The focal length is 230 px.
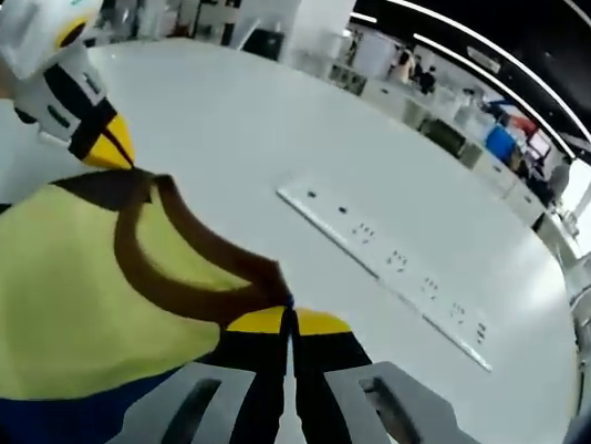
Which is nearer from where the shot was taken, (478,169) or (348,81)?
(478,169)

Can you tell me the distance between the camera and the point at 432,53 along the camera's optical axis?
536.1cm

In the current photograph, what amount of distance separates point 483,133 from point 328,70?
7.248ft

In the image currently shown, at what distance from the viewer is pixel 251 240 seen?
17.3 cm

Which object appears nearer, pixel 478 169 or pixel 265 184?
pixel 265 184

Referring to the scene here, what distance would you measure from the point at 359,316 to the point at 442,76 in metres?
8.708

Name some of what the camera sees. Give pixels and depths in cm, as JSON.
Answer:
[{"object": "brown neckband", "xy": [178, 271], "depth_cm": 13.5}, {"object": "table", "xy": [272, 127], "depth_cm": 32.2}, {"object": "strip", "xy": [390, 267], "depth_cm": 19.3}]

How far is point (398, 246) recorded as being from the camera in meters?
0.216

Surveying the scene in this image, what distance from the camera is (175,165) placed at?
0.206 meters

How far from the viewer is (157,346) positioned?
9.8 centimetres

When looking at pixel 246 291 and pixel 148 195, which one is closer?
pixel 246 291

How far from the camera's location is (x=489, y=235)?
308mm

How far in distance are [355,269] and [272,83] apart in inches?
21.04

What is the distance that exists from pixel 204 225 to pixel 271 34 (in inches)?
101.92

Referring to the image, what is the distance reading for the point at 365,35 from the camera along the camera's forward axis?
158.3 centimetres

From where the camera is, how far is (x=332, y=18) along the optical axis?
206.6 centimetres

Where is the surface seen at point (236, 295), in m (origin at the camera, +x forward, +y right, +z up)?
(0.134, -0.035, -0.044)

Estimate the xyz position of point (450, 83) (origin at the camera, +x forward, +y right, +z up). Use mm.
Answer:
(5507, 5222, 4454)
